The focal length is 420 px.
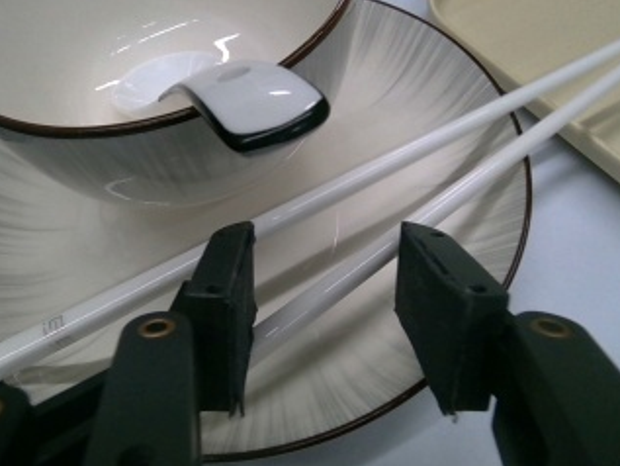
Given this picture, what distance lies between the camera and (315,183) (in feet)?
0.506

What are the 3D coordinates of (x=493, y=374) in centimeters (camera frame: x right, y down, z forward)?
(3.0, 2.4, 7.2)

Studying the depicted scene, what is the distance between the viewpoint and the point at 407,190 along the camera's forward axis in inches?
5.95

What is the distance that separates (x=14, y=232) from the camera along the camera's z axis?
0.138 meters

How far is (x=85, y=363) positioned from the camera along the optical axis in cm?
10.8

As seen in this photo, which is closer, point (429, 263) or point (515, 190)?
point (429, 263)

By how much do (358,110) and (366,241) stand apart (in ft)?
0.192

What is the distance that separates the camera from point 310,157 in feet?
0.524

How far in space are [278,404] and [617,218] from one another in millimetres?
129

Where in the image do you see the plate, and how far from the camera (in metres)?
(63,253), 0.142 metres

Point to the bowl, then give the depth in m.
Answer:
(63,106), 0.130 m

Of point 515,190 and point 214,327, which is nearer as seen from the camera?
point 214,327

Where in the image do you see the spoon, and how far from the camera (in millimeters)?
(259, 94), 68 millimeters

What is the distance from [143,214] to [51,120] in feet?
0.142

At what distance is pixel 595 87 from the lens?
16.1 cm

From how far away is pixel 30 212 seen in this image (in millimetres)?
145

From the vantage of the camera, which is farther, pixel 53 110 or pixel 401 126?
pixel 401 126

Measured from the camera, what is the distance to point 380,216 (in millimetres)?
147

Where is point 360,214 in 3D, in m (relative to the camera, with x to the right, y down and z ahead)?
(0.017, -0.006, 0.148)

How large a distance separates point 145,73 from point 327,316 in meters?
0.109
